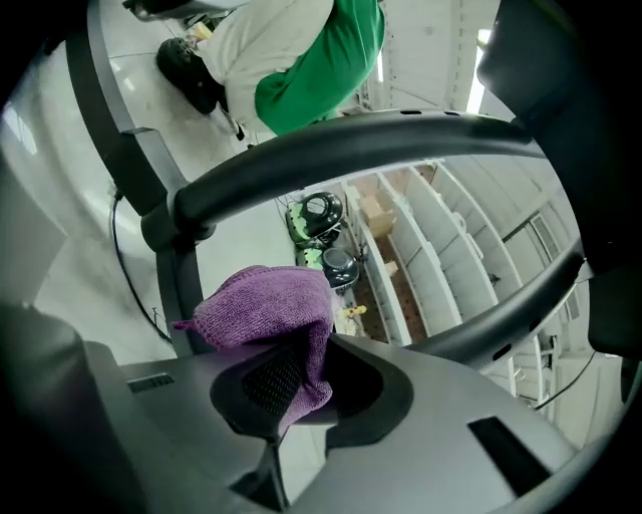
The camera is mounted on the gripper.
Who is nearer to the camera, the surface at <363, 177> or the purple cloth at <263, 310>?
purple cloth at <263, 310>
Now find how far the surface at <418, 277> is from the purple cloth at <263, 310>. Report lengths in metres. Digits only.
1.622
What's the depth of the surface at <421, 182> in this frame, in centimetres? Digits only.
133.8
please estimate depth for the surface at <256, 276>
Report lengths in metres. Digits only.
0.098
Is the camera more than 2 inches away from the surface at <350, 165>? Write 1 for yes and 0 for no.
1
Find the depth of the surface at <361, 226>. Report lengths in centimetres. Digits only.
126.3
